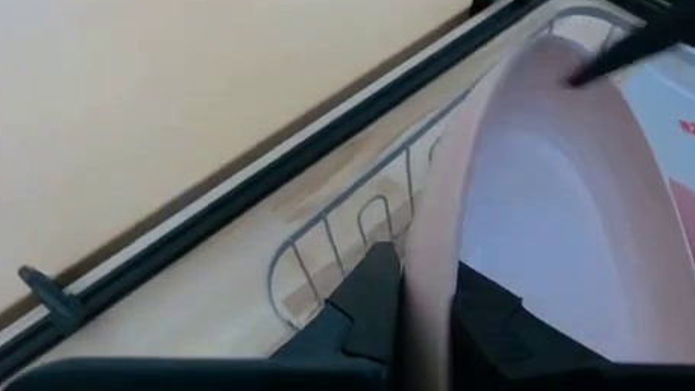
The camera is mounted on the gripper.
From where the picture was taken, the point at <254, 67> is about 62.4 cm away.
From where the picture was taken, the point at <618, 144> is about 17.9 cm away.
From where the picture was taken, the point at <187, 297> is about 45.1 cm away.
